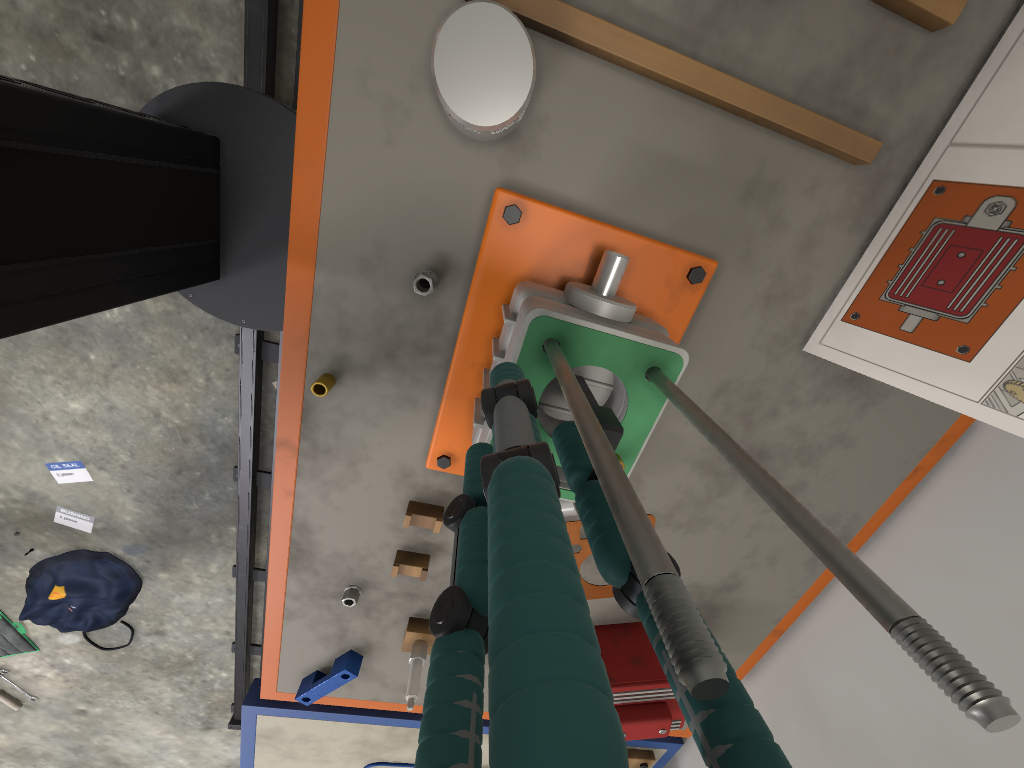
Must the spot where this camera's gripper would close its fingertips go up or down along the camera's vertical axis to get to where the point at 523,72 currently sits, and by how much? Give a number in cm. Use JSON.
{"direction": "up", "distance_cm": 17.9}

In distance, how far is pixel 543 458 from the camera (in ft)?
0.303

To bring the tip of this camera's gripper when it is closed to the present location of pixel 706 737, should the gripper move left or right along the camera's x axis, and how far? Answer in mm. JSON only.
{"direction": "right", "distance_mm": 37}

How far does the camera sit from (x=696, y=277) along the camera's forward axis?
0.261 meters

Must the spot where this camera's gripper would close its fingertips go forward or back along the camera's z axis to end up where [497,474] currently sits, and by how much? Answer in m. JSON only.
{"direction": "back", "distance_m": 0.088}

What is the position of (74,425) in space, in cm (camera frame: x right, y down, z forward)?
(-131.9, 12.5, 115.5)

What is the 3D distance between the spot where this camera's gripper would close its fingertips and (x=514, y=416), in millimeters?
60

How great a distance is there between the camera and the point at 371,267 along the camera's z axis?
258 millimetres

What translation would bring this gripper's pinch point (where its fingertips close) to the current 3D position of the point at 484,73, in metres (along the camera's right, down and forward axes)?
(-0.018, -0.177, 0.014)

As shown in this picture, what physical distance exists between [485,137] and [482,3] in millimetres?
54

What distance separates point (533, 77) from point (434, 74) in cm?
4.9

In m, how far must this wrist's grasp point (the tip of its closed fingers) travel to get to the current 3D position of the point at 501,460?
0.081

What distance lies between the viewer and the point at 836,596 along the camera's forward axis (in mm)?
419

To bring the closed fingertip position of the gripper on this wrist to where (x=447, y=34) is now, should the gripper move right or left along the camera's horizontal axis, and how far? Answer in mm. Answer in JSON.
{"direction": "left", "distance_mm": 35}

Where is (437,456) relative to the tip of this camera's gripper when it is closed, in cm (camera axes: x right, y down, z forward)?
(-6.6, 3.5, 14.0)

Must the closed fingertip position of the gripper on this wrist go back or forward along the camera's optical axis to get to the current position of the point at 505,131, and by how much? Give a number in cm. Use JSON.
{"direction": "forward", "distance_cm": 4.2}

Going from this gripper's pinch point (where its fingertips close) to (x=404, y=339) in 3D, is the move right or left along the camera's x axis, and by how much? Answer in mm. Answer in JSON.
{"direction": "left", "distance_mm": 83}

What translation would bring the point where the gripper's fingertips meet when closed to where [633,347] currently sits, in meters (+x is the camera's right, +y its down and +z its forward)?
(0.062, -0.045, 0.036)

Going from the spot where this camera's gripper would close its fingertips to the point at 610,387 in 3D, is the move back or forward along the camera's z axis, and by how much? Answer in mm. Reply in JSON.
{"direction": "forward", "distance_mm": 79}

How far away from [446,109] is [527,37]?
50mm
